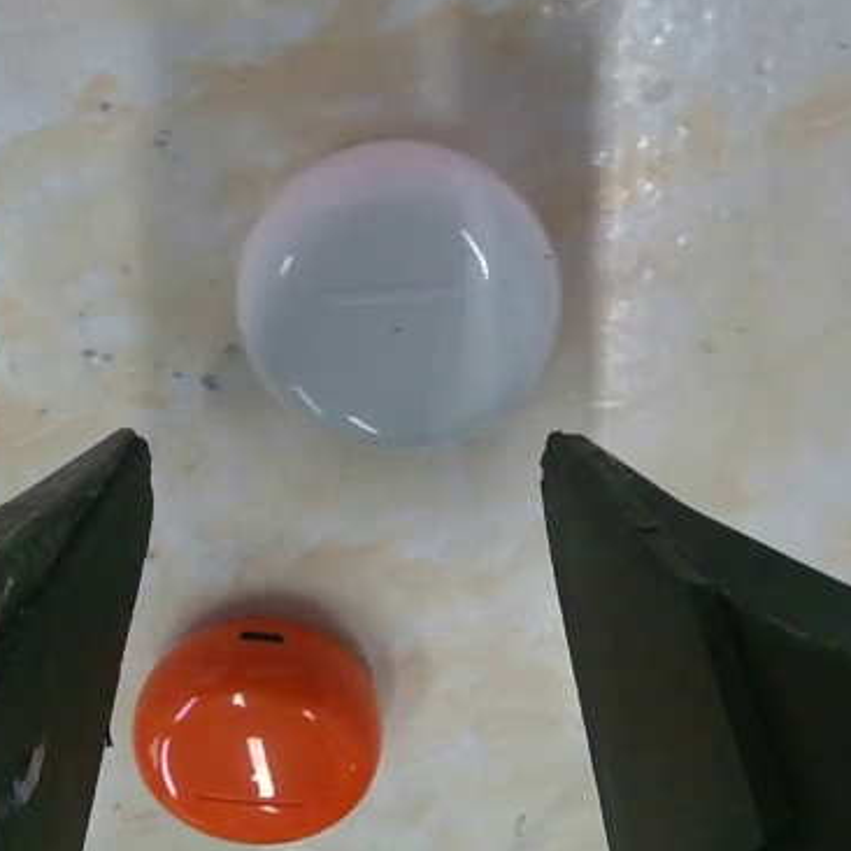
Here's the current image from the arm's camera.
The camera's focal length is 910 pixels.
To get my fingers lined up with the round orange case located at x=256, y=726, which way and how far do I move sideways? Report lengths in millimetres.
19 mm left
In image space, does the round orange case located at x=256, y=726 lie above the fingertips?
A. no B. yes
A. no
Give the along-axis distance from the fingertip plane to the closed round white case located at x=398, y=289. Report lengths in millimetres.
8 mm
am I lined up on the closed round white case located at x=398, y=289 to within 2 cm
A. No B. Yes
A. No
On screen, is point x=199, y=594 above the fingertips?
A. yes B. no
B. no
